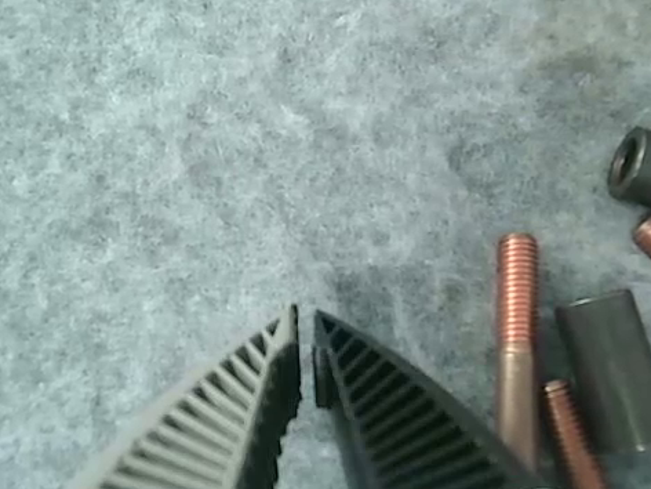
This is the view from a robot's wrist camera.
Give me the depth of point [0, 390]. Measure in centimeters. 15.2
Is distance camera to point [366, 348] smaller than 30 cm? Yes.
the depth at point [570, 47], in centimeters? 15.5
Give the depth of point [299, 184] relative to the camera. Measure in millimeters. 155
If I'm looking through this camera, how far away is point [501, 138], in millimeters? 152
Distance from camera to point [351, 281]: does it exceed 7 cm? Yes.
